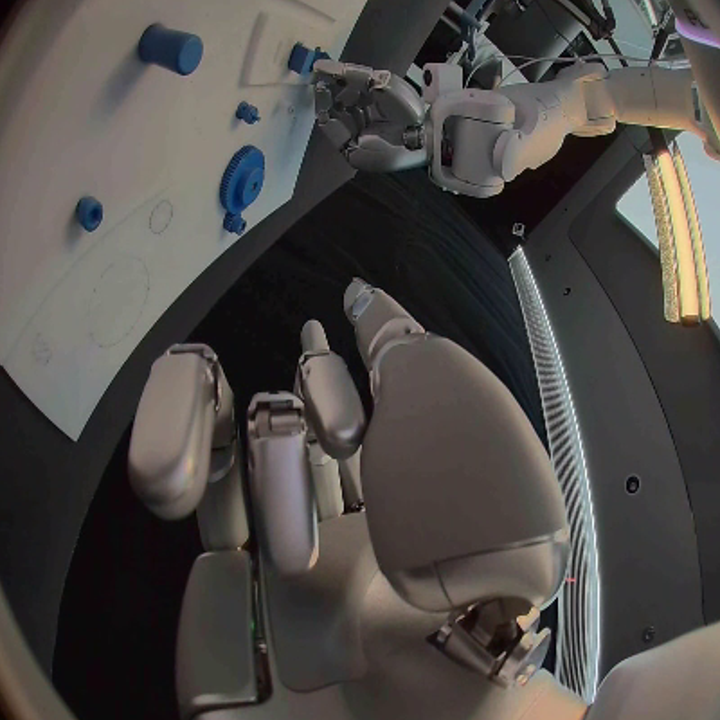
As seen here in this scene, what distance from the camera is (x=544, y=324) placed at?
1735 millimetres

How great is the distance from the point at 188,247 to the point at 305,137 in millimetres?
207

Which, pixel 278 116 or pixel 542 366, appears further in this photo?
pixel 542 366

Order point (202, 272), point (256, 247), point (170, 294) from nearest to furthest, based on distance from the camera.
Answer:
point (170, 294) → point (202, 272) → point (256, 247)

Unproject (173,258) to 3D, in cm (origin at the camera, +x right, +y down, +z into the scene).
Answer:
(-17.4, -7.6, 18.2)

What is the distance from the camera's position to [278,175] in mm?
288

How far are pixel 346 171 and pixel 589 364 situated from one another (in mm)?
1757

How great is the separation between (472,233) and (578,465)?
2013 millimetres

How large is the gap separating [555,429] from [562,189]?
8.089 ft

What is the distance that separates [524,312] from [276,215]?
7.993ft

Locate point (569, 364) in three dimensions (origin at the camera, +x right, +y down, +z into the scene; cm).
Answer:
(151.7, 1.5, 134.9)

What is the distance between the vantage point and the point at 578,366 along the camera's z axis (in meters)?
1.267

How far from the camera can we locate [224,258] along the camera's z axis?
287mm

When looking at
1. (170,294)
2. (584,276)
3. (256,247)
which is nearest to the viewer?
(170,294)

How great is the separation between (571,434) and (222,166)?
181.1cm

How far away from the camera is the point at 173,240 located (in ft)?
0.560

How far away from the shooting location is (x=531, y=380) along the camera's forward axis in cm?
151.8

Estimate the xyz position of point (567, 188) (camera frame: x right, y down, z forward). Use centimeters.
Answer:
(246.8, -171.8, 197.8)

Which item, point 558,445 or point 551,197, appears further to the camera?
point 551,197

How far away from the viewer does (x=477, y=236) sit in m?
2.317

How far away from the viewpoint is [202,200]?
0.181 meters

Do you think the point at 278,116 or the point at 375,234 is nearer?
the point at 278,116

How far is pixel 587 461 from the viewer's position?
0.954 meters
